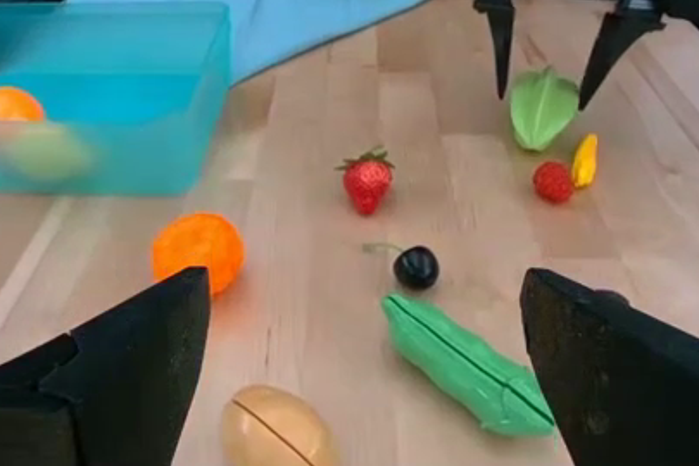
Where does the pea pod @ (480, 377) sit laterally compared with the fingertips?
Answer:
Right 6.6 cm.
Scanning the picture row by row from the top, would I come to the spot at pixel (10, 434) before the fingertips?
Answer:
No.
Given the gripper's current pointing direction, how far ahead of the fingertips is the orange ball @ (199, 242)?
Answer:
~18.1 cm.
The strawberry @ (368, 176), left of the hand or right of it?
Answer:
Right.
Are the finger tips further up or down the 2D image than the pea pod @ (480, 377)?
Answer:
Up.
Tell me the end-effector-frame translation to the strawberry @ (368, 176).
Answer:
Right 2.6 cm, then down 5.4 cm, then forward 24.8 cm.
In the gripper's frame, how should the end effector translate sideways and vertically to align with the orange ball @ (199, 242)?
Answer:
Left 7.1 cm, then down 7.1 cm.
